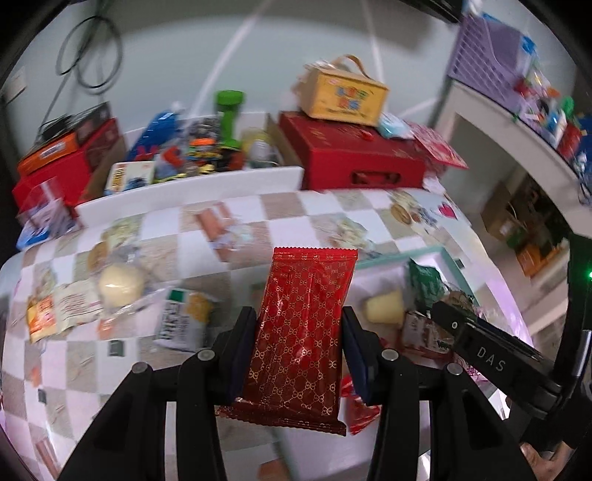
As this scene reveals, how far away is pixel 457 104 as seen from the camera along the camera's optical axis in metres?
0.486

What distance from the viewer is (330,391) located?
0.281ft

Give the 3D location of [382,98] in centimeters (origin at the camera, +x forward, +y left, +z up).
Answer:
(46.3, -22.8, 41.2)

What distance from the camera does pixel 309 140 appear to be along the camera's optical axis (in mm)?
425

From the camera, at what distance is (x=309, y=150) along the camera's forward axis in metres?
0.402

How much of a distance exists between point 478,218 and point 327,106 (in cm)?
156.1

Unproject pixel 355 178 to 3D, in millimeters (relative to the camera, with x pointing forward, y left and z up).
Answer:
(460, -130, 164)

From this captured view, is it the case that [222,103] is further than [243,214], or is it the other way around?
[222,103]

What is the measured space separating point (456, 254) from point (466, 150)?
37.56 inches

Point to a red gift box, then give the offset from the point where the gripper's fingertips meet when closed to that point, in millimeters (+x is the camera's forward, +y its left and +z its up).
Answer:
(355,155), offset (299, -126, 240)

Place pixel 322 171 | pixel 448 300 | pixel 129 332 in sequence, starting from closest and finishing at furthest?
pixel 448 300, pixel 129 332, pixel 322 171

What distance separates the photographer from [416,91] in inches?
21.36

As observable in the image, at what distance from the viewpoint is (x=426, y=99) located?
56.9cm

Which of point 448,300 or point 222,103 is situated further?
point 222,103

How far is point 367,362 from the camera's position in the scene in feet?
0.245

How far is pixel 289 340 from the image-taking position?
0.103m

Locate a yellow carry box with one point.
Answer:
(344, 98)

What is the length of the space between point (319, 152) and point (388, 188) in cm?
20.5

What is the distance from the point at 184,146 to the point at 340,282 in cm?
50.1

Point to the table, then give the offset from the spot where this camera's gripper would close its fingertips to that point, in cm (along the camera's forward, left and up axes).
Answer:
[289, 207], offset (20.7, 0.9, 10.6)

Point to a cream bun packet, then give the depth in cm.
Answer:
[122, 285], 18.7 cm
